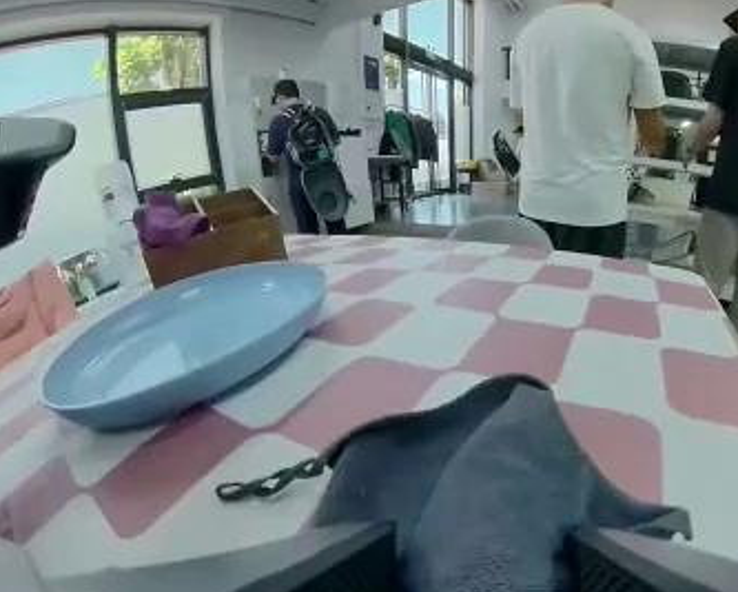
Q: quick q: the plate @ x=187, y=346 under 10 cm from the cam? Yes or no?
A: no
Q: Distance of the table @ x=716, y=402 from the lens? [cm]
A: 11 cm
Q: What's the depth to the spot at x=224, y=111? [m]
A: 3.16 m
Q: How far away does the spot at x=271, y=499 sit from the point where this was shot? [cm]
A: 13 cm
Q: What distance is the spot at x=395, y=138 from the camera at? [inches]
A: 184 in
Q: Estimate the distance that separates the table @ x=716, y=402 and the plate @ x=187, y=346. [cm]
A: 40 cm
